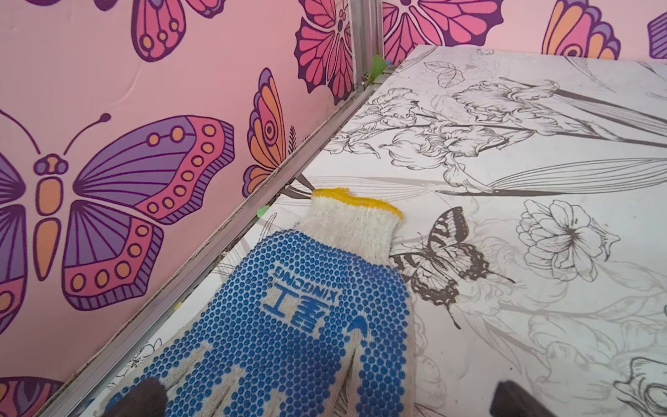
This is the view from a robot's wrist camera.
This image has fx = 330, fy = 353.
Locate a blue-dotted work glove and estimate the distance from the camera (inches). Write 'NOT_FOUND' for anything that's not in the picture. column 283, row 330, 8 inches
